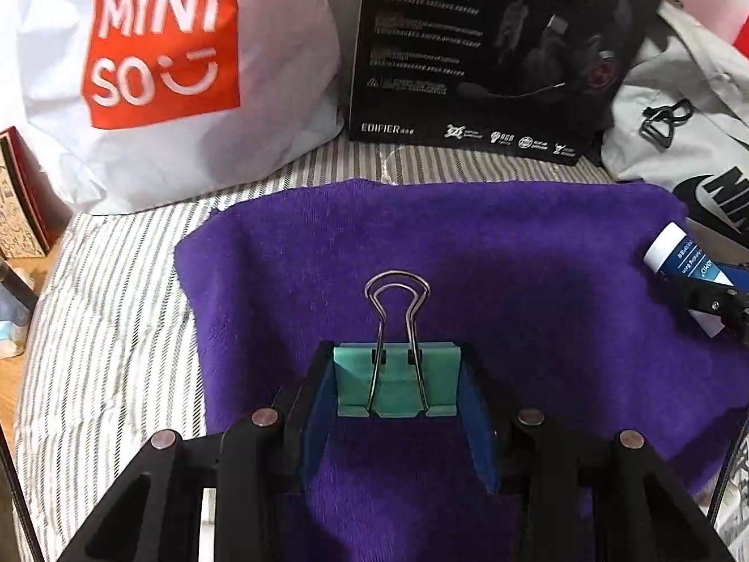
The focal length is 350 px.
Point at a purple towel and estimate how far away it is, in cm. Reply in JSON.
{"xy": [535, 274], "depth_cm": 20.2}
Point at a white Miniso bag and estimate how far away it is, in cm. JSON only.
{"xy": [179, 44], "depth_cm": 9.9}
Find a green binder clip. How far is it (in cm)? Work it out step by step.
Location: (412, 379)
Opposite edges: (341, 344), (454, 344)
Span in the image = 454 − 341 = 113 px
Real span ≈ 3.6 cm
Depth = focal length × real span / span in the image = 350 × 3.6 / 113 = 11.2 cm
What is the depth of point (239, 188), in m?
0.217
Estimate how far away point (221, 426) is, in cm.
10.7
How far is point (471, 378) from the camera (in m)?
0.093
